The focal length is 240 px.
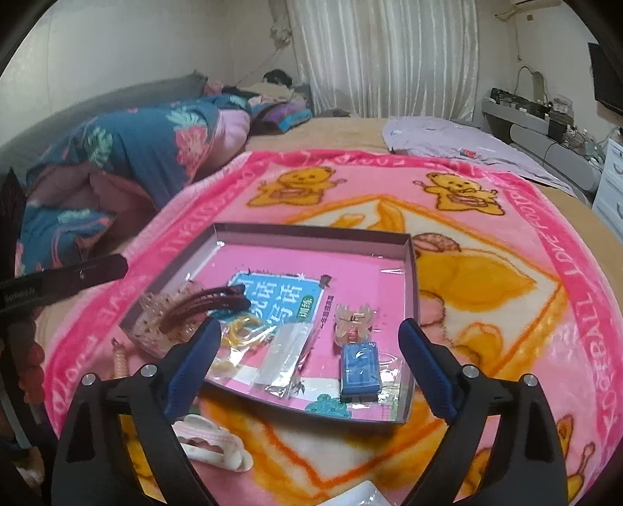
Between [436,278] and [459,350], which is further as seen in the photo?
[436,278]

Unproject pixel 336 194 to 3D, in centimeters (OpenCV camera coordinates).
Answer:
(4.9, -11.6, 46.8)

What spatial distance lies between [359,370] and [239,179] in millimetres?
567

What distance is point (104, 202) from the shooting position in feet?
1.461

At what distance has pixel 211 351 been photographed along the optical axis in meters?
0.098

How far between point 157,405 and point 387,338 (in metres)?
0.203

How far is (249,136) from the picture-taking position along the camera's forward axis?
1195mm

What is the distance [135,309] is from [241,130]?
0.868 meters

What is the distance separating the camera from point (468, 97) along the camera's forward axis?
1.797 metres

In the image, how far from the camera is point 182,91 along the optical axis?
1349mm

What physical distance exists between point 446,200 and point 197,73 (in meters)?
2.196

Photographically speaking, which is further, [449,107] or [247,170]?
[449,107]

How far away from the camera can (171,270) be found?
28.8 centimetres

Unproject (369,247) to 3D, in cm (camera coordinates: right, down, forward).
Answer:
(7.5, -0.8, 30.8)

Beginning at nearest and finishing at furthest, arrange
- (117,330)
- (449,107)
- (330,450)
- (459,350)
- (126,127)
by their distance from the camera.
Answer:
(330,450) < (459,350) < (117,330) < (126,127) < (449,107)

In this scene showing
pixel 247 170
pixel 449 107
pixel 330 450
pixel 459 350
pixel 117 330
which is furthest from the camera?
pixel 449 107

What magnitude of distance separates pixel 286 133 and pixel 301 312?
1.126 metres

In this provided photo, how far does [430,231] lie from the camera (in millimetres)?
346

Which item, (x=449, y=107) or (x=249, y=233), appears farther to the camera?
(x=449, y=107)

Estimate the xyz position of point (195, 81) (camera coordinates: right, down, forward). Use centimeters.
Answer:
(-95.8, -143.1, 144.9)

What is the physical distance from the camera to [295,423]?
0.158m

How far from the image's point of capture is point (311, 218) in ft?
1.337

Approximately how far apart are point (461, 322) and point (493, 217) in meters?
0.274
